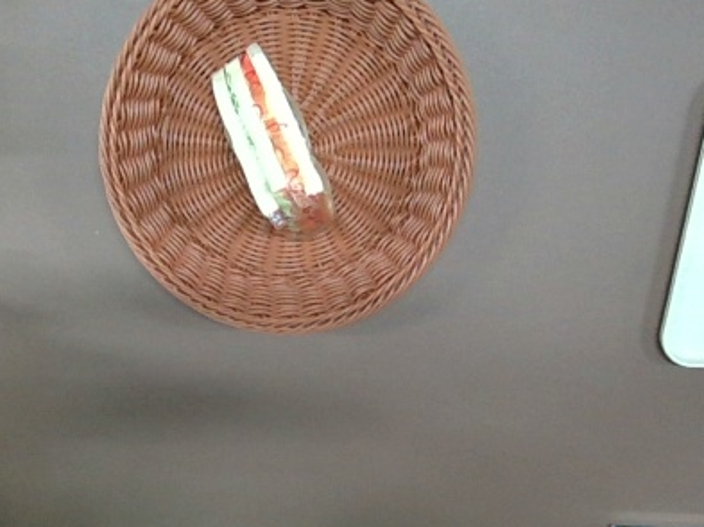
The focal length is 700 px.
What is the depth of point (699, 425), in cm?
68.5
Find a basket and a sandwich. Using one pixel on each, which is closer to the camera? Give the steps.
Basket: pixel (160, 223), depth ≈ 58.5 cm
Sandwich: pixel (271, 137), depth ≈ 49.6 cm
Depths: 49.6 < 58.5
Closer: sandwich
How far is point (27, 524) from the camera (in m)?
0.709
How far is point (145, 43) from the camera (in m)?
0.520
